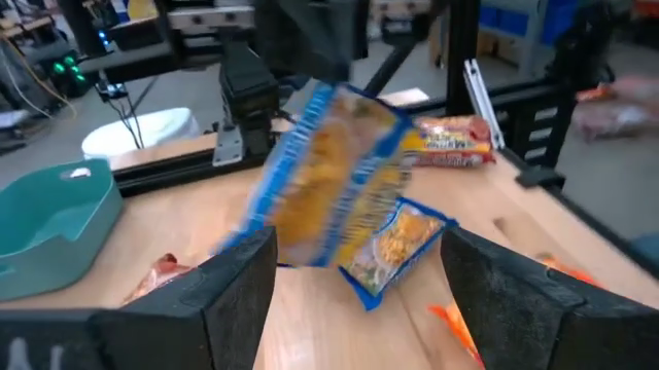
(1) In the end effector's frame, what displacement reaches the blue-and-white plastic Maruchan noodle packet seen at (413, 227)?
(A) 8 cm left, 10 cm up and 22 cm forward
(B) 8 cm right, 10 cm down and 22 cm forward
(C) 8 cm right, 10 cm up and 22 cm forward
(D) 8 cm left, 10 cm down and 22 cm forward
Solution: B
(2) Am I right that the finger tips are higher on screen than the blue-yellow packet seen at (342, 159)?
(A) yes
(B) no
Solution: B
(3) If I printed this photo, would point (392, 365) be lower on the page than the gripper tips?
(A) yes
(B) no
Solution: A
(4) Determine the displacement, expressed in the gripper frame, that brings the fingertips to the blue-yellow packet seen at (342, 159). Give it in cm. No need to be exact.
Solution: 1 cm left, 1 cm up and 6 cm forward
